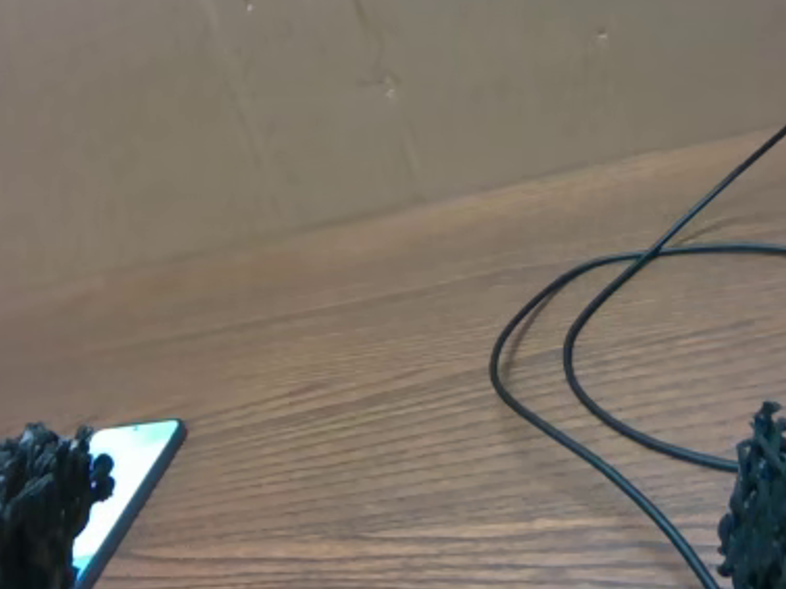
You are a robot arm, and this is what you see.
The lateral offset of the phone at [142, 444] from the gripper fingertips is 18cm left.
The z-distance from the camera to the phone at [142, 444] is 43cm.
